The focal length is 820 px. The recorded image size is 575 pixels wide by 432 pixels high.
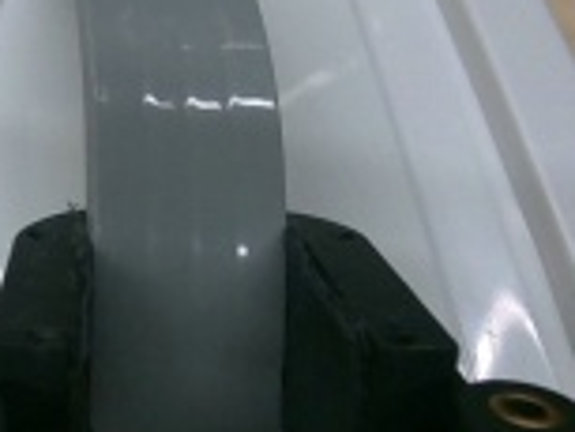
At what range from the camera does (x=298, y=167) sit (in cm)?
16.1

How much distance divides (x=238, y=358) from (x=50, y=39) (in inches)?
3.84

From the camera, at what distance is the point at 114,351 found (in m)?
0.087

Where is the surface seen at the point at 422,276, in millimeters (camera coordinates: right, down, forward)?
(23, 11, 155)

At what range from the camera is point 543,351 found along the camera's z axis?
15.2 centimetres

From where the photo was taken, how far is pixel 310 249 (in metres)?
0.092

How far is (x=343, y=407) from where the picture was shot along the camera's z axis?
0.078 m

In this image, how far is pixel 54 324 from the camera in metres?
0.072

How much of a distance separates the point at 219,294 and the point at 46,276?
0.76 inches

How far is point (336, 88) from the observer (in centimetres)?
17.0

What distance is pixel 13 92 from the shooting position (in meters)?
0.155

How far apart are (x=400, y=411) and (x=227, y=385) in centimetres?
2.2

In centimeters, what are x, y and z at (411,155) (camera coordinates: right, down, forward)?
(2.2, -1.1, 16.5)

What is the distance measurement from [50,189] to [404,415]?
89mm

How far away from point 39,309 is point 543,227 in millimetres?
110

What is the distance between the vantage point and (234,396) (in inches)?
3.56

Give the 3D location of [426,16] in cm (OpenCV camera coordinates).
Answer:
(2.7, -4.1, 18.0)

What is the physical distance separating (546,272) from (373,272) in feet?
0.263
